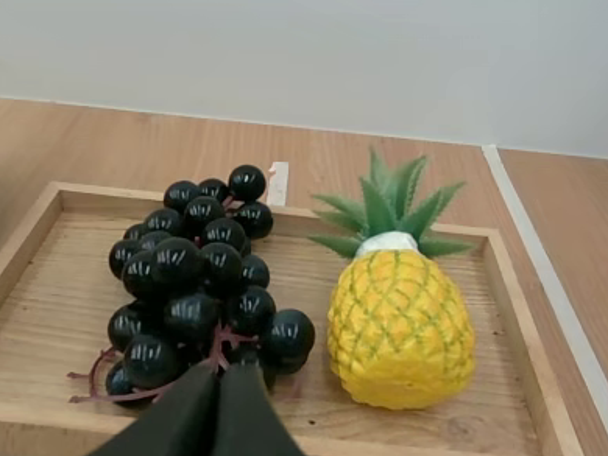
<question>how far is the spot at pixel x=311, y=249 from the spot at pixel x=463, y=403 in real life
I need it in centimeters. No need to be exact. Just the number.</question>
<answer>12</answer>
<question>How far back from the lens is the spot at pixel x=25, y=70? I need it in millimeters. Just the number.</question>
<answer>466</answer>
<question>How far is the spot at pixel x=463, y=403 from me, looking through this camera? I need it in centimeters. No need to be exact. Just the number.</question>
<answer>27</answer>
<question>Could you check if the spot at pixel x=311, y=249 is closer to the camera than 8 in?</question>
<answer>no</answer>
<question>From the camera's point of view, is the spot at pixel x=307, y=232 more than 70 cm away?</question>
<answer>no</answer>
